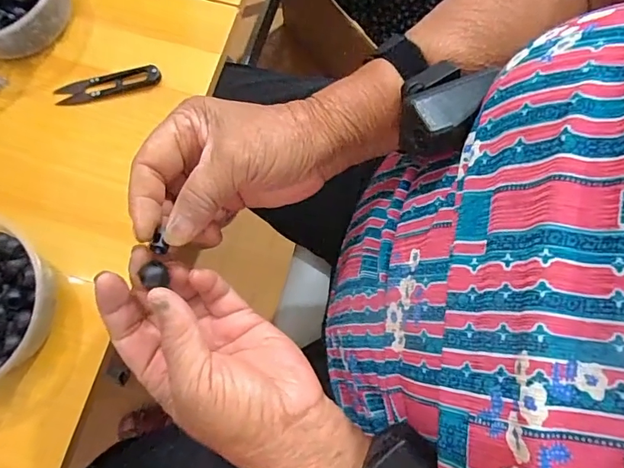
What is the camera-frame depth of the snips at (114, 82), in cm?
42.5
